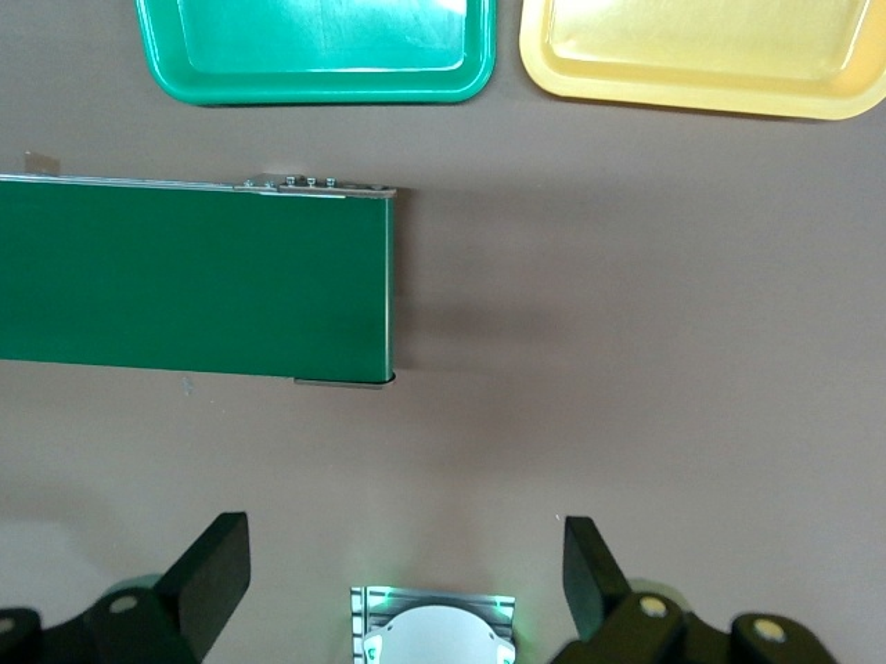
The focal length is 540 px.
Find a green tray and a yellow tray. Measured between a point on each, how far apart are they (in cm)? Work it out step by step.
Green tray: at (216, 51), depth ≈ 40.3 cm
Yellow tray: at (798, 58), depth ≈ 38.5 cm
Offset in the image plane ≈ 43.0 cm
Depth offset = 40.3 - 38.5 = 1.8 cm
Total distance = √(offset in the image plane² + depth offset²) = √(43.0² + 1.8²) = 43.0 cm
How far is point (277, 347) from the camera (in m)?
0.429
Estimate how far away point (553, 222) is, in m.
0.444
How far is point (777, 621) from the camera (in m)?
0.096
